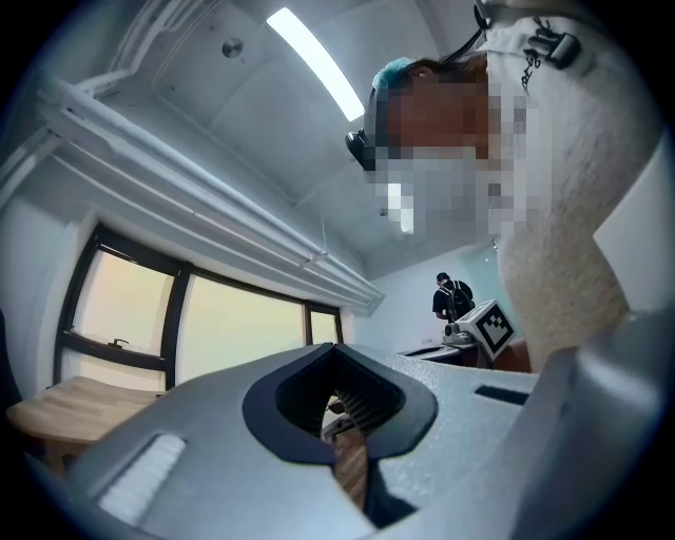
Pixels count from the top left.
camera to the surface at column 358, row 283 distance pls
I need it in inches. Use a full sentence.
From the viewpoint of this photo, the surface at column 358, row 283 is 104.1 inches away.
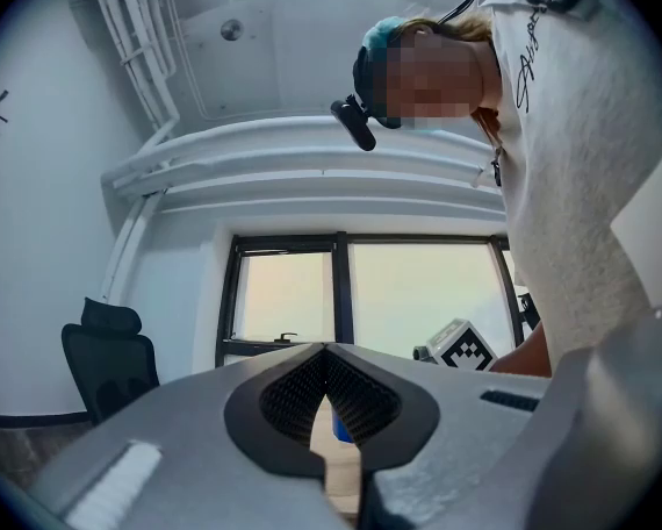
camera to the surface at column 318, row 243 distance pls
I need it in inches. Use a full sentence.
From the viewpoint of this photo, the surface at column 318, row 243 is 55.2 inches away.
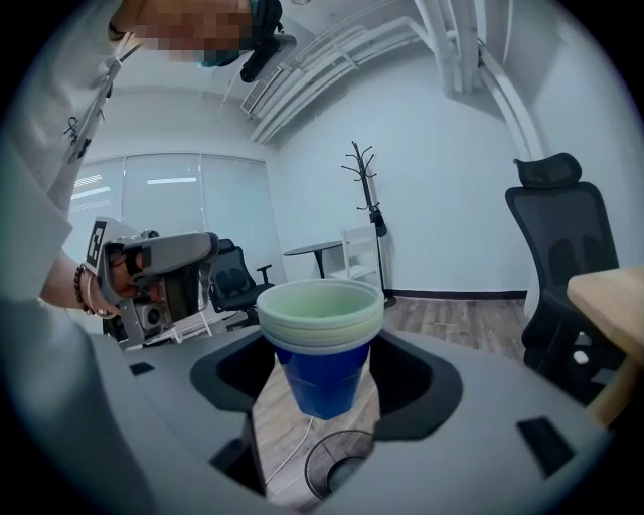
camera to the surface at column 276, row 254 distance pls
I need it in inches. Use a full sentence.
From the viewpoint of this photo, the surface at column 276, row 254 is 98.7 inches away.
